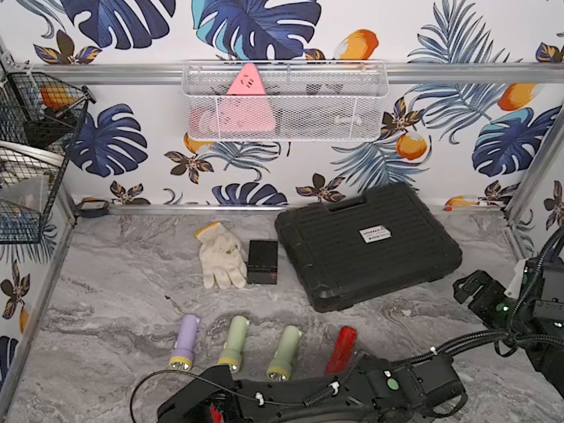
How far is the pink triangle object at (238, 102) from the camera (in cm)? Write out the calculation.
Physical size ~ 11.7 cm
Endpoints: (238, 71), (238, 133)
Size in the image = 133 - 71 = 62 px
Focal length ~ 460 px
Distance from the camera = focal length * physical size / size in the image = 460 * 11.7 / 62 = 86.8 cm
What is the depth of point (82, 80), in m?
0.954
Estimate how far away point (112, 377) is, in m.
0.947
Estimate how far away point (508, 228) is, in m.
1.242
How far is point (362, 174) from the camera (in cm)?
120.5
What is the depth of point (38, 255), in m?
1.132
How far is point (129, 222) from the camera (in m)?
1.217
